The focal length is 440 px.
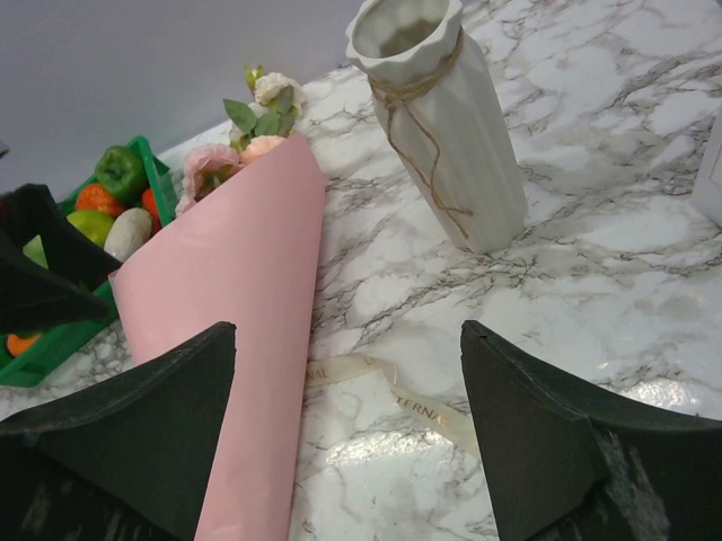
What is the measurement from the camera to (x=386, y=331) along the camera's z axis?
448mm

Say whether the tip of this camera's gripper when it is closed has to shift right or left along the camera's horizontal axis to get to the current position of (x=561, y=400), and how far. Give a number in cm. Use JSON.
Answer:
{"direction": "right", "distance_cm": 4.2}

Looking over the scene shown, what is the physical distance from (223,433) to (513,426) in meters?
0.37

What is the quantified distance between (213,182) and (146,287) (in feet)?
0.54

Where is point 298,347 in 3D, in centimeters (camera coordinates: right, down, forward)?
(-6.7, 7.6, 45.2)

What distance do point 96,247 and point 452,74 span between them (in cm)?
40.3

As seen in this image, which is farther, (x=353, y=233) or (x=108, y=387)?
(x=353, y=233)

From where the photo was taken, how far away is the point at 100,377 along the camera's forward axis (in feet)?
1.99

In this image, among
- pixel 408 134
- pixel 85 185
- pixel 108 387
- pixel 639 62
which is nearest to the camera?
pixel 108 387

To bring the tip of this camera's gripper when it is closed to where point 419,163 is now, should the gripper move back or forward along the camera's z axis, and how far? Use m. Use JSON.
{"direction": "forward", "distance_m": 0.159}

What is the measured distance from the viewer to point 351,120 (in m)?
0.59

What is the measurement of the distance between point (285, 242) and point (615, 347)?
1.024 feet

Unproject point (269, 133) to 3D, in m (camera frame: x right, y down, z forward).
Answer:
(-0.127, -0.186, 0.591)

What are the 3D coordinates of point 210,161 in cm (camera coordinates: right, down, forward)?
(-17.2, -12.4, 49.4)

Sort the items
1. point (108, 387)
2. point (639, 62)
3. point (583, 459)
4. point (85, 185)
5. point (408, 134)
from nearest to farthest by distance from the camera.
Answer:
point (583, 459) < point (108, 387) < point (408, 134) < point (639, 62) < point (85, 185)

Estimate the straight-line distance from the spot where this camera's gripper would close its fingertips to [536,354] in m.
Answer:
0.28

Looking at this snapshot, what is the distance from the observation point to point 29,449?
0.06 m

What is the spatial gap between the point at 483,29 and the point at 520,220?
0.967 ft

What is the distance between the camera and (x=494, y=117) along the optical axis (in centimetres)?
30.0

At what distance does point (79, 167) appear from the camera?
789mm

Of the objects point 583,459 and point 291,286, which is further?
point 291,286

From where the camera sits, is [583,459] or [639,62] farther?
[639,62]

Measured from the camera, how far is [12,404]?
67.1cm

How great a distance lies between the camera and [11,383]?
630mm

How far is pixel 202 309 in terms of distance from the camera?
40.8cm

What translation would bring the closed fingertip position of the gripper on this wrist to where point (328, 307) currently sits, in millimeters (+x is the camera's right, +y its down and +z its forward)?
(-33, 18, 340)

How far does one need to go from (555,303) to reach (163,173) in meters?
0.61
